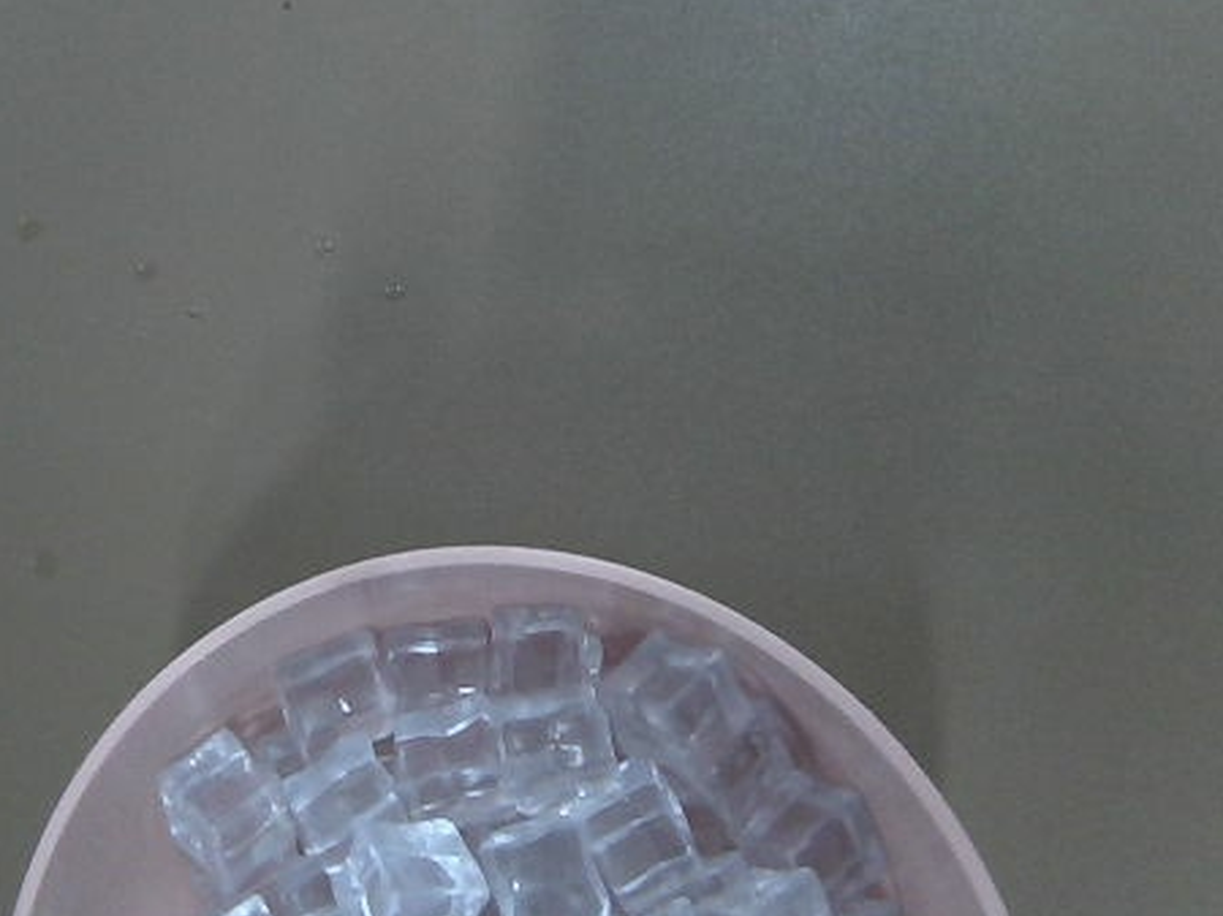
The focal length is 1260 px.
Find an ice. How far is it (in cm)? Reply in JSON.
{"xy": [224, 811], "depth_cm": 28.3}
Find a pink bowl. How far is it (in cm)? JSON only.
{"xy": [104, 901], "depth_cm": 28.1}
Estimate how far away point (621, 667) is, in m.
0.278
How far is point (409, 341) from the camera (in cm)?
35.6
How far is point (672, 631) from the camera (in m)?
0.267
